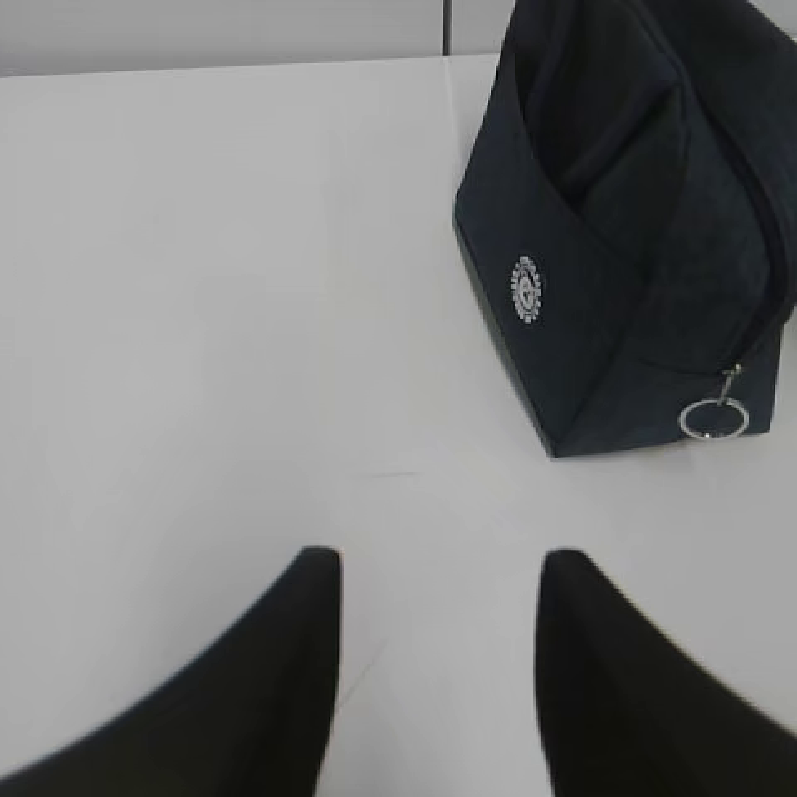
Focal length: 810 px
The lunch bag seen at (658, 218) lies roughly 216mm from the fingertips.
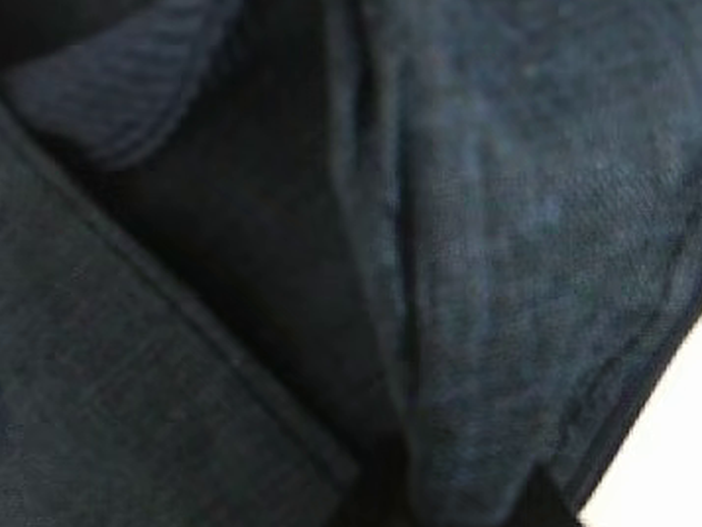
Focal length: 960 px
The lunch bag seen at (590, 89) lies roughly 56mm from the fingertips.
